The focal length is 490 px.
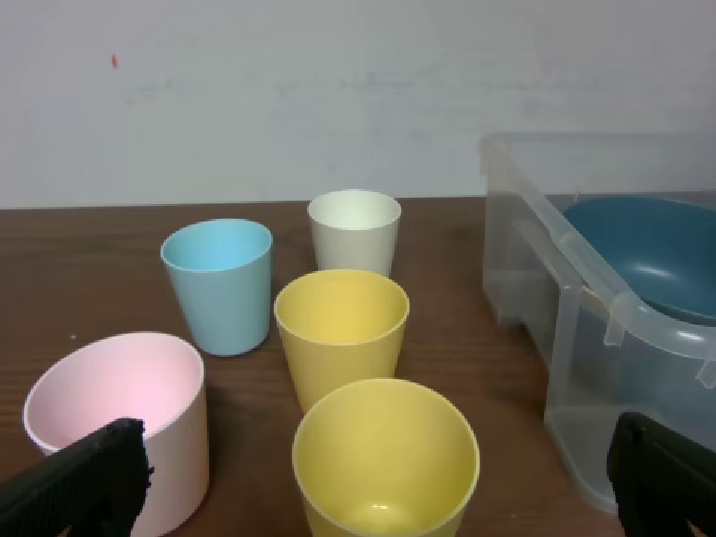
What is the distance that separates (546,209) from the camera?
270mm

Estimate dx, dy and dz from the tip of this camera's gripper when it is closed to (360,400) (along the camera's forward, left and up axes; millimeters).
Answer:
(131, 0, -28)

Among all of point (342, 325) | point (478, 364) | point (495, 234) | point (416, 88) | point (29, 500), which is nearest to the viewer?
point (29, 500)

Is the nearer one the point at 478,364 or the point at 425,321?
the point at 478,364

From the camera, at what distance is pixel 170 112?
0.537 m

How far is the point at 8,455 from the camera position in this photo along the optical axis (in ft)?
0.940

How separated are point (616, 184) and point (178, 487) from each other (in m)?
0.395

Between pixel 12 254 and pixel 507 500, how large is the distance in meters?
0.505

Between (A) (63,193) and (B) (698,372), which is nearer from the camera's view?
(B) (698,372)

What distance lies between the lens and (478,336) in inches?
15.15

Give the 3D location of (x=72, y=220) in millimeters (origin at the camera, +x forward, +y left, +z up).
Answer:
(557, 326, 55)

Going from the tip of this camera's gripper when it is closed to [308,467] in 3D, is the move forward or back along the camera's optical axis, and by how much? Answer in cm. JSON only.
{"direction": "forward", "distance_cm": 10.8}

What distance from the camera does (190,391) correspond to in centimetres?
25.5

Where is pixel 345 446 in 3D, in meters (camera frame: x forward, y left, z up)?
(0.230, 0.006, -0.085)

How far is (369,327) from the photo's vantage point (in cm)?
31.8

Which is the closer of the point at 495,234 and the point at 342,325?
the point at 342,325

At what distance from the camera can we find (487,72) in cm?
53.7

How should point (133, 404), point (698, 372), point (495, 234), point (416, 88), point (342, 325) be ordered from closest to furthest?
point (698, 372), point (133, 404), point (342, 325), point (495, 234), point (416, 88)

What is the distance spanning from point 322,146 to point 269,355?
293 millimetres

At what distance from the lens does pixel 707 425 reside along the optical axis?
21.3 cm

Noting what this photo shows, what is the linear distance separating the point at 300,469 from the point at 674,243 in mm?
339

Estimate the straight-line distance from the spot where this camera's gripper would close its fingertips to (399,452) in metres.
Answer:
0.155

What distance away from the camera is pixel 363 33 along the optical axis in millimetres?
508

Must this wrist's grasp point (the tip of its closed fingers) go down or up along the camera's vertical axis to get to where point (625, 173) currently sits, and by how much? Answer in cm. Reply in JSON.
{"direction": "up", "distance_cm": 11.4}

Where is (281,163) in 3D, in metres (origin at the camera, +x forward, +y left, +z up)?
(0.576, 0.090, 0.124)

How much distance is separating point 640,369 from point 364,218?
25.3 centimetres

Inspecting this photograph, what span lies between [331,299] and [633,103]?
1.569ft
